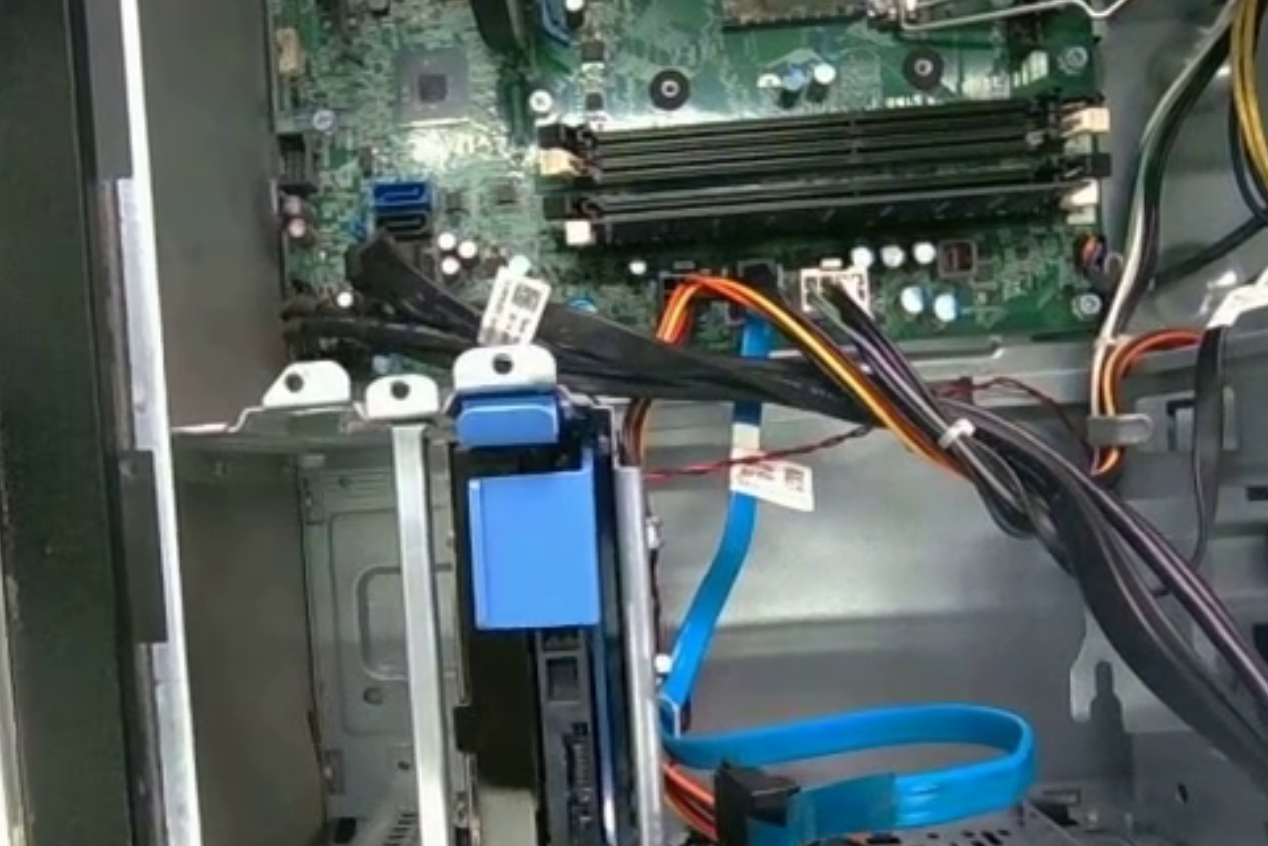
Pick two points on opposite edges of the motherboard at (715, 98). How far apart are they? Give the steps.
True span ≈ 24.3 cm
Opposite edges: (275, 98), (1097, 98)
Span in pixels = 1097 − 275 = 822 px
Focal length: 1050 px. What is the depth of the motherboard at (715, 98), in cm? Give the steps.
Depth = focal length × true span / span in pixels = 1050 × 24.3 / 822 = 31.0 cm
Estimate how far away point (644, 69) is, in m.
0.315
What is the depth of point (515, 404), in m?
0.177
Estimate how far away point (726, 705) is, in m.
0.337
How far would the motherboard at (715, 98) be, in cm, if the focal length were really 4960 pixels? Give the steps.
Depth = focal length × true span / span in pixels = 4960 × 24.3 / 822 = 146.6 cm
